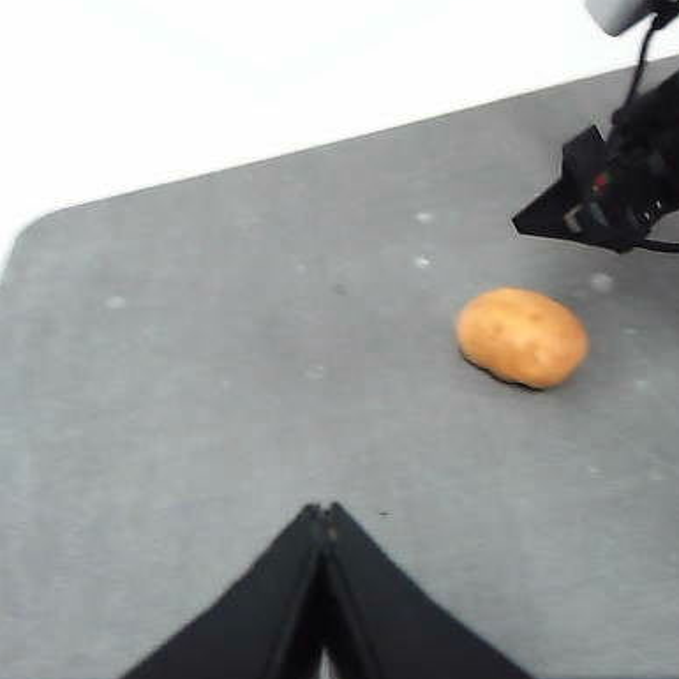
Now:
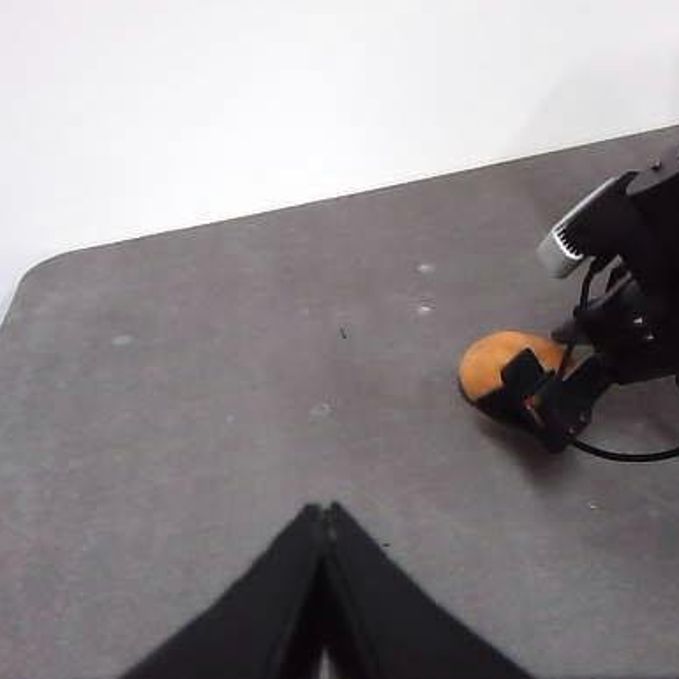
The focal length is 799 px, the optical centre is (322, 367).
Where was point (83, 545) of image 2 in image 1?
[81, 518]
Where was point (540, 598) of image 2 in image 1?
[539, 568]
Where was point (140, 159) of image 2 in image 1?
[127, 109]
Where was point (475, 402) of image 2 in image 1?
[473, 363]
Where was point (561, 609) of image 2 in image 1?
[560, 578]
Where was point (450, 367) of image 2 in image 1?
[448, 325]
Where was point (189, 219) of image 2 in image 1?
[182, 170]
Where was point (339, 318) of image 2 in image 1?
[336, 273]
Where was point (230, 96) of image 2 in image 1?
[217, 38]
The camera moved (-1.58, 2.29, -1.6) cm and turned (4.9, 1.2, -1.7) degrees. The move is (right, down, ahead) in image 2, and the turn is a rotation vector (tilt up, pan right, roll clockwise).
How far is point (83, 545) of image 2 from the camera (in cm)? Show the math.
Same point in image 1: (81, 518)
Lens distortion: small
Without the rotation = (81, 518) rotated by (-4.9, -1.2, 1.7) degrees = (52, 584)
Disparity in y = 584 - 545 = 39 px
Pixels from centre = 584 - 367 = 217 px
Depth = (focal length * move down - pixels from centre * move ahead) / disparity = (799 * 2.29 - 217 * (-1.6)) / 39 = (1829.71 - (-347.2)) / 39 = 2176.91 / 39 = 55.8 cm
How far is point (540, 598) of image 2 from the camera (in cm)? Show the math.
Same point in image 1: (539, 568)
Lens distortion: small
Without the rotation = (539, 568) rotated by (-4.9, -1.2, 1.7) degrees = (519, 647)
Disparity in y = 647 - 598 = 49 px
Pixels from centre = 647 - 367 = 280 px
Depth = (focal length * move down - pixels from centre * move ahead) / disparity = (799 * 2.29 - 280 * (-1.6)) / 49 = (1829.71 - (-448)) / 49 = 2277.71 / 49 = 46.5 cm
